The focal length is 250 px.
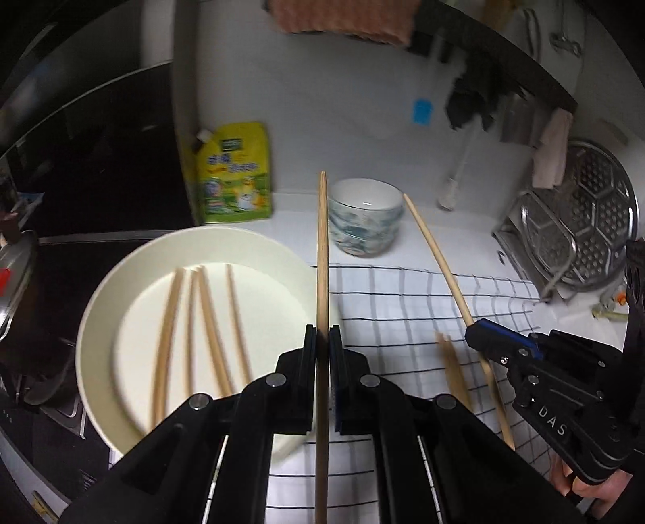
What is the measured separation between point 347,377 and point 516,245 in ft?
2.04

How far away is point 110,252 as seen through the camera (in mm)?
342

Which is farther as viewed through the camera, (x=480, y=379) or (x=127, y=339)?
(x=480, y=379)

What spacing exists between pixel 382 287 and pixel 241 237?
0.21 meters

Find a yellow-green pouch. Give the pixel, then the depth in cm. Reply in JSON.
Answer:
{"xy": [232, 173], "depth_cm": 37.6}

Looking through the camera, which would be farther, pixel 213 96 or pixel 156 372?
pixel 213 96

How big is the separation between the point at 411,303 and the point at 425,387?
0.415 feet

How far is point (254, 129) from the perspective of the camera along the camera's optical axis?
0.34 meters

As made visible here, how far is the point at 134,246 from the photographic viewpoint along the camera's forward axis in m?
0.36

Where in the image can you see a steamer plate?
(581, 226)

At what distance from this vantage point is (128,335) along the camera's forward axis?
0.23m

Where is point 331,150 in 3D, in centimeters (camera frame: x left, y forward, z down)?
(-1.6, 38.6, -20.4)

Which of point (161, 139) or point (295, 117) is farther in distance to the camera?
point (295, 117)

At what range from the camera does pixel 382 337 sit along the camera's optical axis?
310 mm

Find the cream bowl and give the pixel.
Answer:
[97,306]

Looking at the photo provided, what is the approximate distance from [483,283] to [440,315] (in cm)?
10.4

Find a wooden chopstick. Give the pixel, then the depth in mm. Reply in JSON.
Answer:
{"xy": [321, 250], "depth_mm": 151}

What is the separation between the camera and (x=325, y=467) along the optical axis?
99 millimetres

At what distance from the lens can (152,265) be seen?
274mm

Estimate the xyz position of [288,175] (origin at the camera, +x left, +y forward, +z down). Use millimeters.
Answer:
(60, 416, -171)

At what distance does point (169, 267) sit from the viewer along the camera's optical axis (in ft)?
0.97
